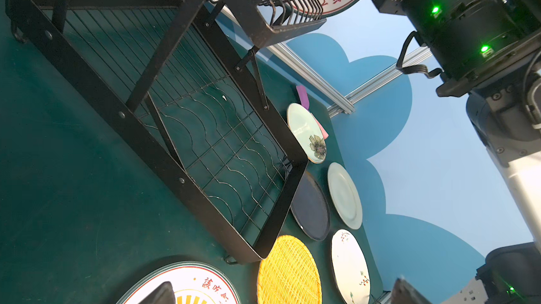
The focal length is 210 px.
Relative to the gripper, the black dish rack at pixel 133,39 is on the left.
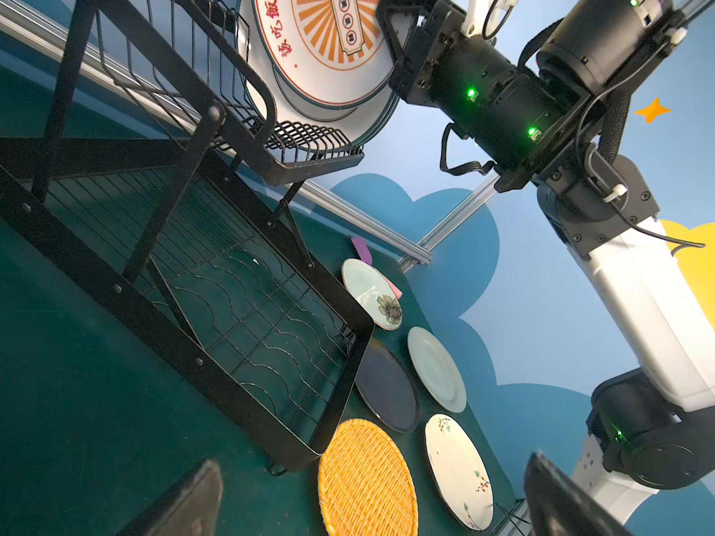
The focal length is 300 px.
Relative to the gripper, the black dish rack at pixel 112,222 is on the left.
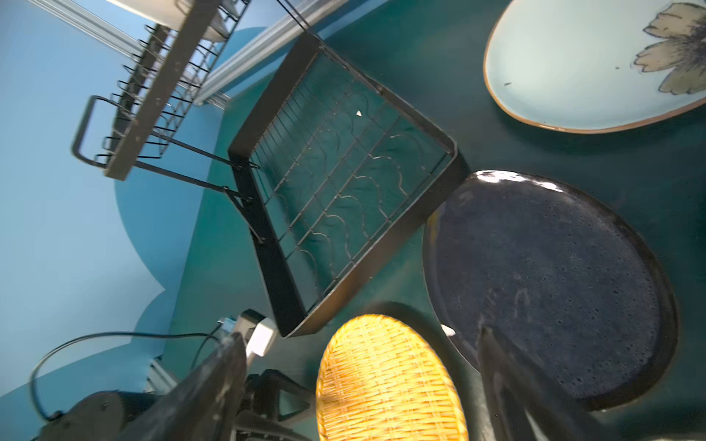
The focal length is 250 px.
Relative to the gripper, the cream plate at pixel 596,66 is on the right.
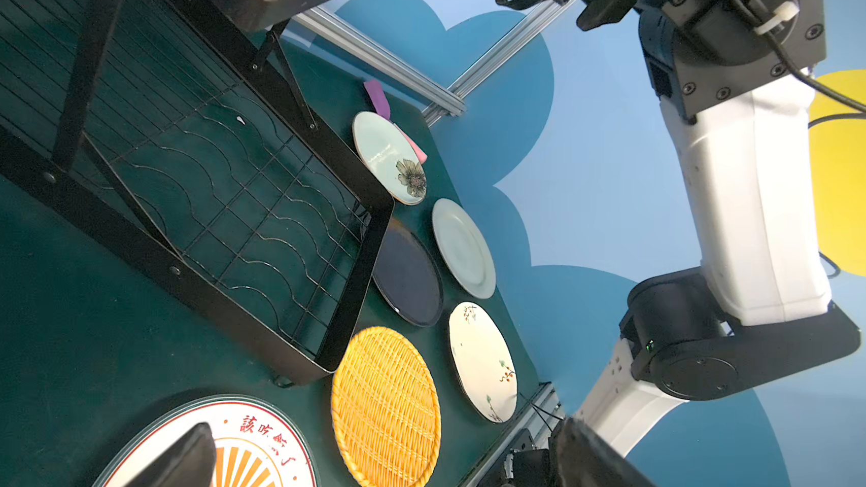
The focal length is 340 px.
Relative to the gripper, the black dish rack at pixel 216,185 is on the left.
